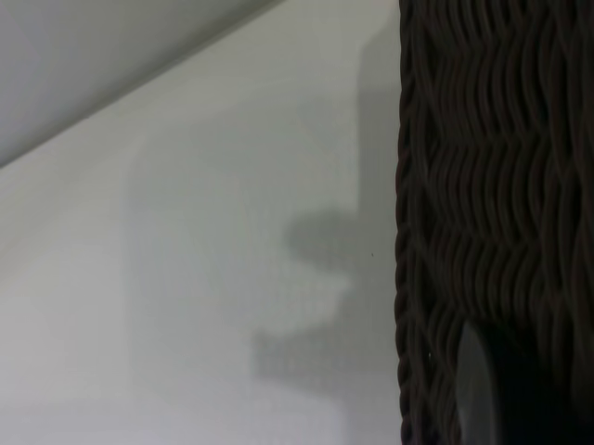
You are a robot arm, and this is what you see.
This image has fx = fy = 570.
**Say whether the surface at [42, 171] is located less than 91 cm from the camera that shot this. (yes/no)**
yes

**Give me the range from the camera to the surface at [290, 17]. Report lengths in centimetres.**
about 35.5 cm

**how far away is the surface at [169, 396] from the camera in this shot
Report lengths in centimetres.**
about 33.6 cm

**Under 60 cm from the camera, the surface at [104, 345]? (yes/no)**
yes

